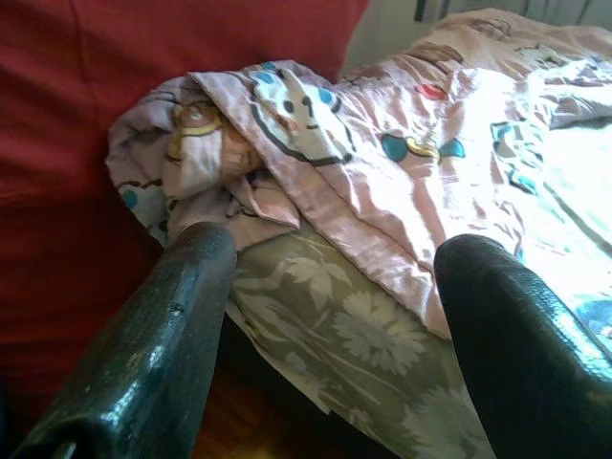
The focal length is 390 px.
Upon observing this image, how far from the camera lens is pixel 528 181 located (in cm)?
59.2

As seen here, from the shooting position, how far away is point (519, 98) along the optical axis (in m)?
0.749

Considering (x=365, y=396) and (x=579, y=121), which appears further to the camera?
(x=579, y=121)

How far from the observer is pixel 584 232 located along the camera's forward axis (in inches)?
21.26

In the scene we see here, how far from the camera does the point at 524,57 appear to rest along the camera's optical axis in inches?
41.06

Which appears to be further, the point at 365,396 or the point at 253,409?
the point at 253,409

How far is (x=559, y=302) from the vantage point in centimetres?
6.6

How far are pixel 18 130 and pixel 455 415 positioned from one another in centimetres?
61.5

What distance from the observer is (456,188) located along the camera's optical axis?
0.561m

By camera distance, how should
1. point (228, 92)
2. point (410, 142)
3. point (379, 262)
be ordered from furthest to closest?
point (410, 142) > point (228, 92) > point (379, 262)

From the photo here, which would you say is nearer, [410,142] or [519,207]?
[519,207]

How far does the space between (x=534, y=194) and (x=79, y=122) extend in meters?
0.659

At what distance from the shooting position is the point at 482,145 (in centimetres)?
63.7

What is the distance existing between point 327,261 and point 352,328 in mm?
87

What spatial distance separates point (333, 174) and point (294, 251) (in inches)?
4.50

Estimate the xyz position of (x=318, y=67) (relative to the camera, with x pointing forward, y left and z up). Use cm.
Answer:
(90.8, -2.6, 37.9)

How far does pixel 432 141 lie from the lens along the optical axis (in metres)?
0.628

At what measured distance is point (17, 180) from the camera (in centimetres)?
49.1

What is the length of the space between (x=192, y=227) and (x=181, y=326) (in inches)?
1.58

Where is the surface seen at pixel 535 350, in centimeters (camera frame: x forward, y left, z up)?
(6.1, -3.6, -1.9)

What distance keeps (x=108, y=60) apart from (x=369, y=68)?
65.9cm

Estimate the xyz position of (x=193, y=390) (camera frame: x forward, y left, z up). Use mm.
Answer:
(69, 21, -29)

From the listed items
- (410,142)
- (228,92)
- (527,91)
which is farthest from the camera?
(527,91)
